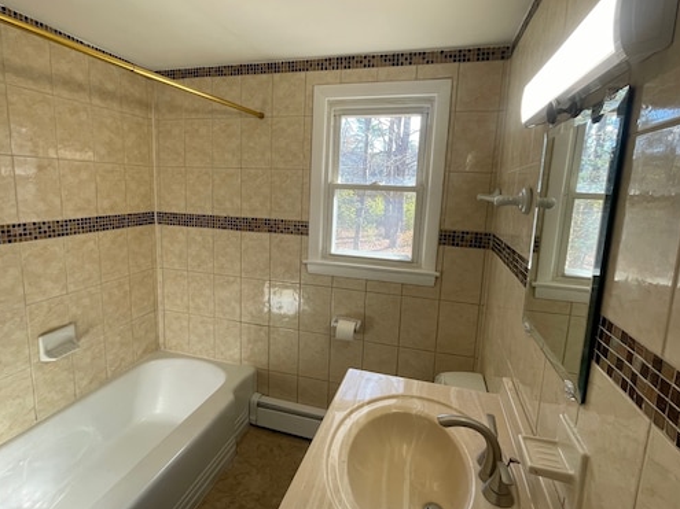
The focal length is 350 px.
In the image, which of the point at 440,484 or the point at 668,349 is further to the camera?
the point at 440,484

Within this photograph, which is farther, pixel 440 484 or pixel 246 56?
pixel 246 56

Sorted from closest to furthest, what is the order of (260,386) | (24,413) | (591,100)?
(591,100), (24,413), (260,386)

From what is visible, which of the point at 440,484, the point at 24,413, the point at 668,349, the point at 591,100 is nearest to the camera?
the point at 668,349

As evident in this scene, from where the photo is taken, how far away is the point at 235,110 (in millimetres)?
2190

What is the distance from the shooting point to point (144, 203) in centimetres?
237

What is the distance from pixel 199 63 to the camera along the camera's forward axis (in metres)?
2.17

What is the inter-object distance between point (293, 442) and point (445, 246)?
1.64m

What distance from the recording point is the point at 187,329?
2.58m

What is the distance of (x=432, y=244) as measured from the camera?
2.07 metres

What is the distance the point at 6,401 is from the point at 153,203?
1.36 m

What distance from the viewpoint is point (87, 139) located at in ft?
6.28

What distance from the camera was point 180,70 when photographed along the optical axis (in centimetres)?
227

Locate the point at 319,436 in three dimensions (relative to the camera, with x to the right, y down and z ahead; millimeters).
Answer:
(-68, 563, 1117)

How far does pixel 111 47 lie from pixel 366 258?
1936 mm

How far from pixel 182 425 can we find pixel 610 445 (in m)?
1.91

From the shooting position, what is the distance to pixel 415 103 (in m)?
2.00

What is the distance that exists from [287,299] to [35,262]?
1.38 m

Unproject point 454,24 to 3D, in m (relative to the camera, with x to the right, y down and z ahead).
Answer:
(0.52, -1.06, 1.59)

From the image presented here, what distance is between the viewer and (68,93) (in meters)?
1.79

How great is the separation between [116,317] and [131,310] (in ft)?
0.40

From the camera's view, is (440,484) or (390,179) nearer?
(440,484)

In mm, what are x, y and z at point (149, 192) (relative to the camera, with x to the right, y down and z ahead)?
(-1351, -441, 2396)
